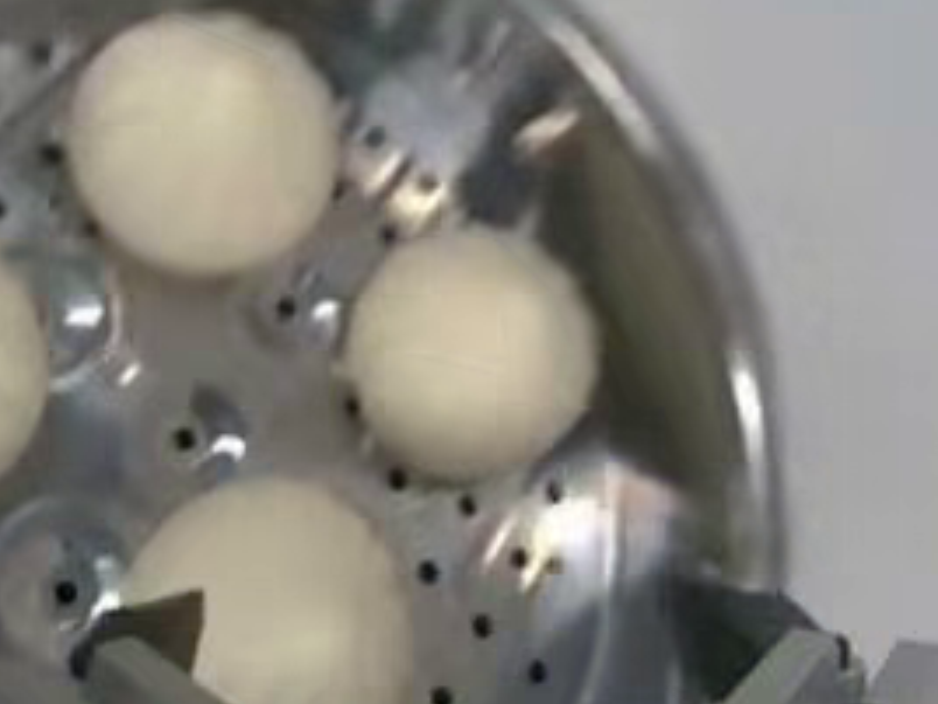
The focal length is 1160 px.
### Teleop here, how wide is the baozi @ (x=204, y=141) so I can set the jaws? Round it. Write numbers in words.
Seven centimetres.

